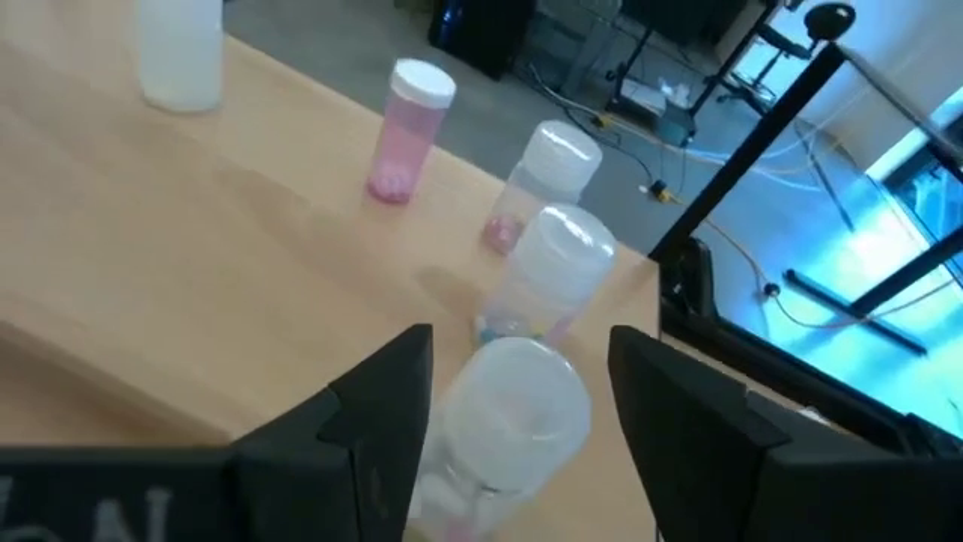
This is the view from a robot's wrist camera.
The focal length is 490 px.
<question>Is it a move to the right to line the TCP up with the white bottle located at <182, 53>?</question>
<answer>no</answer>
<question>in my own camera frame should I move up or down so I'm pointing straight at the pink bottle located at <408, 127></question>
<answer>up</answer>
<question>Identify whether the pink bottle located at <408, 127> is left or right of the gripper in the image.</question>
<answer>left</answer>
